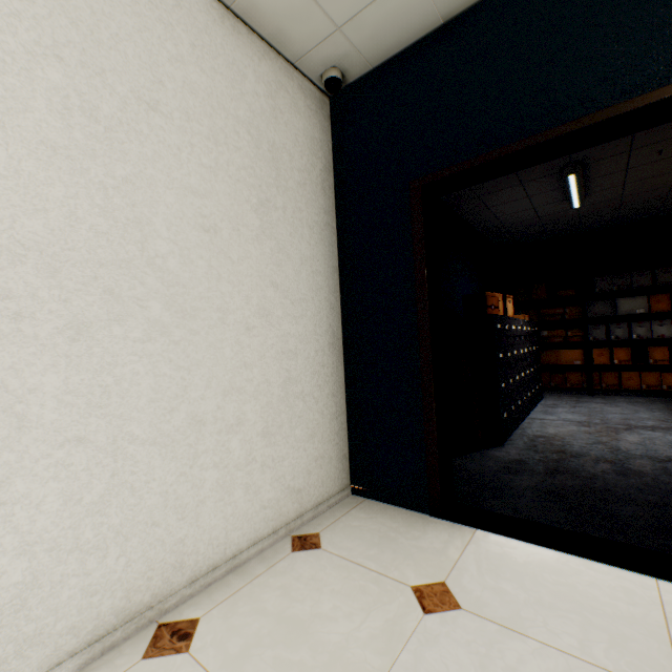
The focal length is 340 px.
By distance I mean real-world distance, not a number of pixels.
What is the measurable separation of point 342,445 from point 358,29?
2696 millimetres

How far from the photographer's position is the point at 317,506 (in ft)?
7.16

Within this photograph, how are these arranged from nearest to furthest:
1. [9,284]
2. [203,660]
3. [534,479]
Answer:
[9,284] → [203,660] → [534,479]

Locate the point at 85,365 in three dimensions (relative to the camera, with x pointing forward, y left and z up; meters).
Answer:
(1.26, 0.94, -0.11)

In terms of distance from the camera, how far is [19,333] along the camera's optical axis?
3.67 feet

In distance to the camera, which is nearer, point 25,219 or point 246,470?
point 25,219

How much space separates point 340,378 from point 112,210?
1.68m

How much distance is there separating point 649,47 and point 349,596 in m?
2.75

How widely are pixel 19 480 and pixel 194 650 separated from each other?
87 centimetres

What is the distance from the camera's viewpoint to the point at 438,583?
1.51 m

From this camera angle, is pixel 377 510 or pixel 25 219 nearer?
pixel 25 219

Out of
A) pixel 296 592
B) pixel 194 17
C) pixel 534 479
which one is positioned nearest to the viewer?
pixel 296 592

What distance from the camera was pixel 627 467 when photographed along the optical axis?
268 centimetres

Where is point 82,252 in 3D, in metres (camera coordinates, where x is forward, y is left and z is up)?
(1.27, 0.96, 0.32)

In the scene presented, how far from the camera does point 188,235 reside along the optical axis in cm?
161

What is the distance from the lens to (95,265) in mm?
1302

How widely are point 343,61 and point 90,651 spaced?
130 inches

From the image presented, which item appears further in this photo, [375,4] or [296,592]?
[375,4]

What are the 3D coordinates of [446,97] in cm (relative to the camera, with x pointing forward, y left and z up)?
(204, -67, 145)

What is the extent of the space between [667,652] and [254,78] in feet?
10.4

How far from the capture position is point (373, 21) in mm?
1997

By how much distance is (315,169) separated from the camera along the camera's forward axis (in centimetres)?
241

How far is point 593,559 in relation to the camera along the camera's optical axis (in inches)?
63.3
